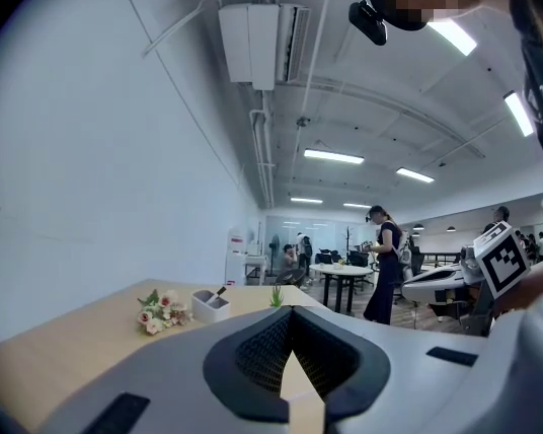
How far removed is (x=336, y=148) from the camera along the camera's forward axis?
3.712 meters

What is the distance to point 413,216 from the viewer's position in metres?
4.065

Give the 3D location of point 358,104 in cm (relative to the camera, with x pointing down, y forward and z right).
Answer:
(-213.0, 226.4, 153.0)

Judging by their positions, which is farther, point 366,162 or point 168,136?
point 366,162

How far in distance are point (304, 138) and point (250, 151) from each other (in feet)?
4.449

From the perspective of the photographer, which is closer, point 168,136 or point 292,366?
point 292,366

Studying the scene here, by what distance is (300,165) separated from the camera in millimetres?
4767

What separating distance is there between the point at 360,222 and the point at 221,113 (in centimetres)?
495.8

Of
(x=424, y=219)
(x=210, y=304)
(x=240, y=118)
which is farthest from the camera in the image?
(x=424, y=219)

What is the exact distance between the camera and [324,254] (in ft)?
12.704

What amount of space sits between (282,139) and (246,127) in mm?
1163

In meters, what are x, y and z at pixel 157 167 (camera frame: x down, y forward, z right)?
(-0.359, 0.971, -0.815)

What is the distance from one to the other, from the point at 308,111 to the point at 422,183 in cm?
494.5

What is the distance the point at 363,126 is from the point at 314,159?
175.9 cm

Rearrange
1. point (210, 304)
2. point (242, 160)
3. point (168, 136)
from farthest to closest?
point (242, 160)
point (168, 136)
point (210, 304)

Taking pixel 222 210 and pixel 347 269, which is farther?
pixel 222 210

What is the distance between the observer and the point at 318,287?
138.24 inches

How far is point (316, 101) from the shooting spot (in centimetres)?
246.1

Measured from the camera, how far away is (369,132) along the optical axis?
286.9cm

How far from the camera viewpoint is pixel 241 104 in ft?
7.813

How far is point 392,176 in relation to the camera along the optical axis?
4256 mm

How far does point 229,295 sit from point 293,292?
1.253 feet

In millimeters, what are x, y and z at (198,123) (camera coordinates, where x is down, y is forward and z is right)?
(-965, 1415, -766)
